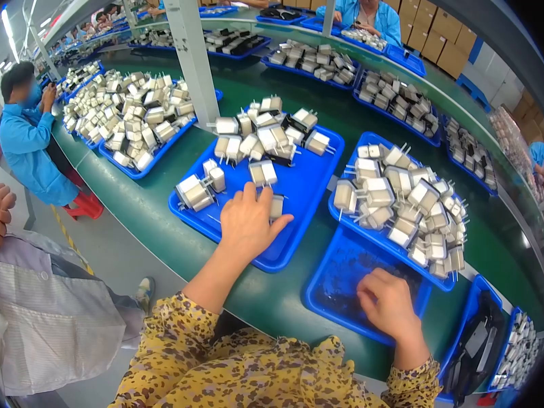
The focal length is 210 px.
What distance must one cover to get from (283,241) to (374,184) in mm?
185

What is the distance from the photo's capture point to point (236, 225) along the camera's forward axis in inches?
11.79

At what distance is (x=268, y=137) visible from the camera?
37.7 centimetres

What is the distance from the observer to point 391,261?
1.169ft

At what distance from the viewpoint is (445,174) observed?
57.9 centimetres

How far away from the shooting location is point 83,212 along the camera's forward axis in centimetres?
102.8

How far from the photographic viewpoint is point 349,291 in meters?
0.331

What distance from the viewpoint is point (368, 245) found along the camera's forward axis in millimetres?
368

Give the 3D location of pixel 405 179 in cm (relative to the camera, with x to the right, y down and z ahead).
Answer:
(24.0, -4.4, 32.0)

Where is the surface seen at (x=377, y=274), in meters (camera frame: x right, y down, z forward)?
(0.162, 0.105, 0.276)

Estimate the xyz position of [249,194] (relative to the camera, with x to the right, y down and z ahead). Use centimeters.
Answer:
(-3.6, -1.5, 32.9)

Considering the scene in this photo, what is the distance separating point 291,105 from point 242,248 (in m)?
0.608

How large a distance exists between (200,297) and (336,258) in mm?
240

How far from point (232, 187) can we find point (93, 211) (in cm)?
132.5

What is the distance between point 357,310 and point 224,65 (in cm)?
91.3

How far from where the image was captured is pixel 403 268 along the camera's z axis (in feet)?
1.141

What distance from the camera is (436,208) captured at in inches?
11.73
